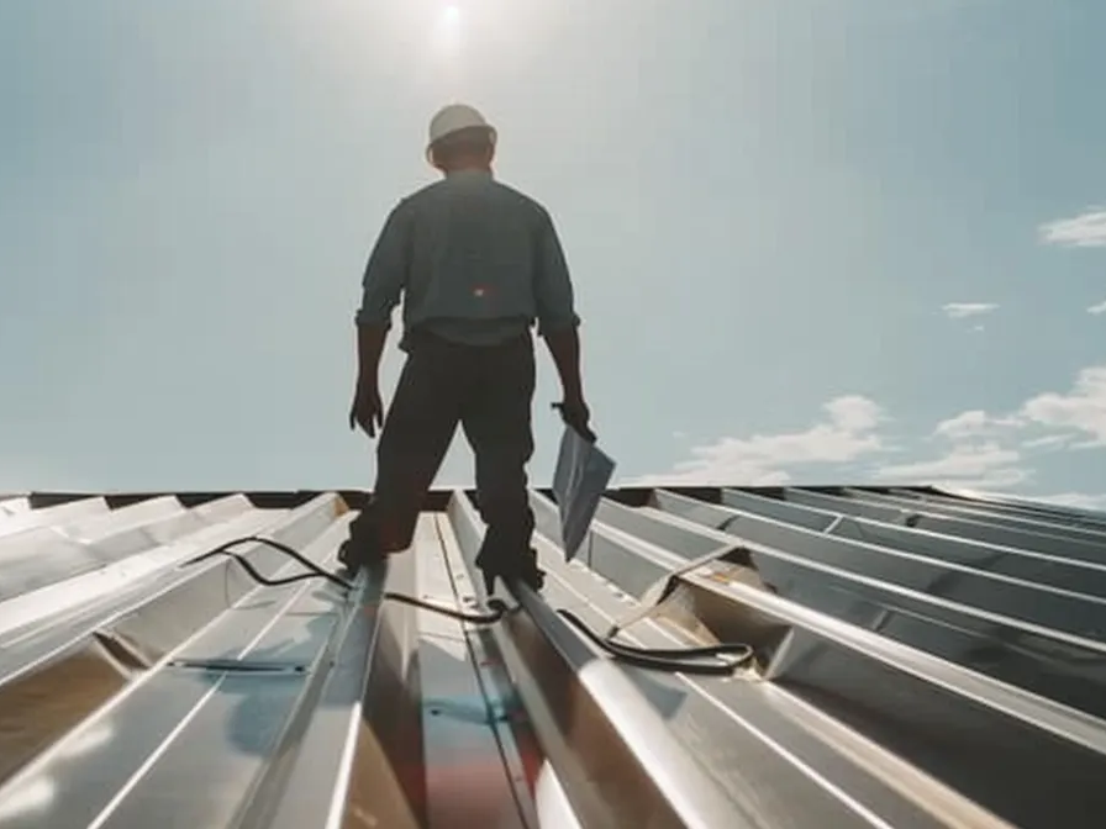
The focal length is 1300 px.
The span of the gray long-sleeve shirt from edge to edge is 2.1 ft.
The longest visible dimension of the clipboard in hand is 1.5 ft.
